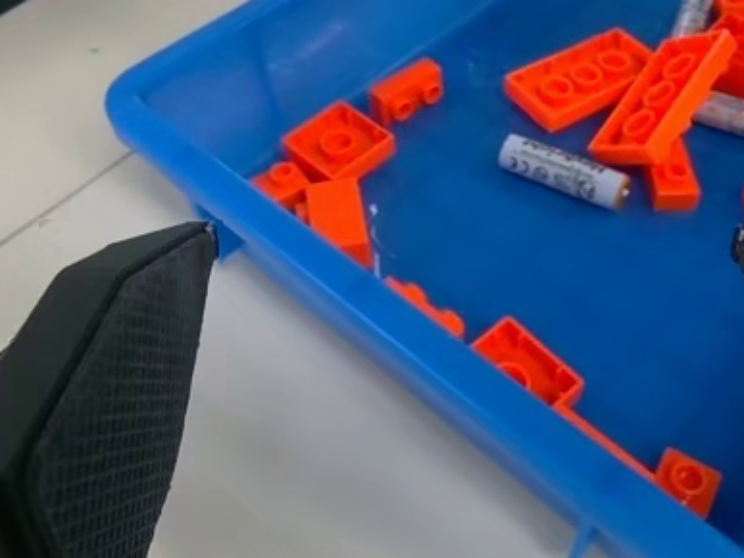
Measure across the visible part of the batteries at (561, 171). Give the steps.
Physical span ≈ 4.5 cm
Endpoints: (500, 148), (626, 196)
Span in the image = √((626 - 500)² + (196 - 148)²) = 135 px
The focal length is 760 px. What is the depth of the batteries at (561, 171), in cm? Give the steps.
Depth = focal length × physical span / span in the image = 760 × 4.5 / 135 = 25.3 cm
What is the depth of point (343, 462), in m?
0.201
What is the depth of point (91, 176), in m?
0.273
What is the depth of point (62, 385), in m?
0.063
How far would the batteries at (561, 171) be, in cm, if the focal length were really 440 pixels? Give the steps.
Depth = focal length × physical span / span in the image = 440 × 4.5 / 135 = 14.7 cm
